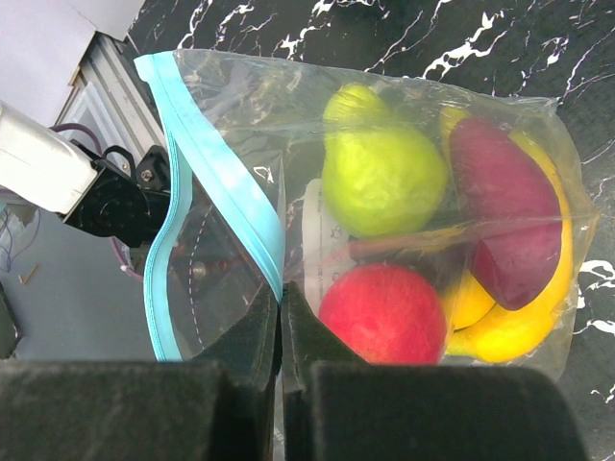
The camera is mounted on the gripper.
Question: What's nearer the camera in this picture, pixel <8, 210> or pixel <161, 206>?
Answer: pixel <161, 206>

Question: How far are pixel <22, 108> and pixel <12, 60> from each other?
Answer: 8.3 cm

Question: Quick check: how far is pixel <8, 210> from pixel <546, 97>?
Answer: 83.7 cm

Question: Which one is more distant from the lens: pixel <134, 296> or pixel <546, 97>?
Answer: pixel <134, 296>

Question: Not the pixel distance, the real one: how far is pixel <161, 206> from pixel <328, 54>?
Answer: 22.8 cm

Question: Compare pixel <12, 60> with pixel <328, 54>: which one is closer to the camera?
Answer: pixel <328, 54>

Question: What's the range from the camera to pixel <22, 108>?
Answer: 61.2 cm

